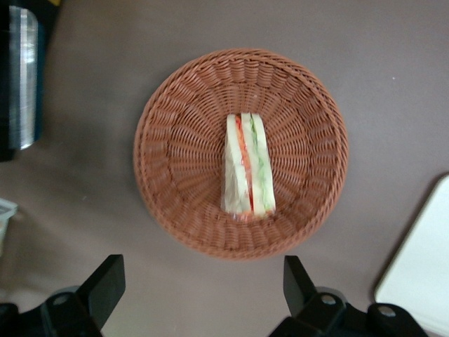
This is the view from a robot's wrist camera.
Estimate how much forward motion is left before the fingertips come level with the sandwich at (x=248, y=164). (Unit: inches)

Approx. 7.2 inches.

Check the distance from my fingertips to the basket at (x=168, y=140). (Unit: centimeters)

Approx. 27.9 centimeters.

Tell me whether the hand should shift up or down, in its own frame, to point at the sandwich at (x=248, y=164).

Up.

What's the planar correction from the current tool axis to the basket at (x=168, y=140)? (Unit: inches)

Left by 2.9 inches, then up by 2.3 inches.

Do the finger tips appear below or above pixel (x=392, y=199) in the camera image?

Below.

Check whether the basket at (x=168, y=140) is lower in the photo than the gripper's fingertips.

No.

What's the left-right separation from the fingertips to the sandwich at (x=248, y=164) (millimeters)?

Right by 40 millimeters.

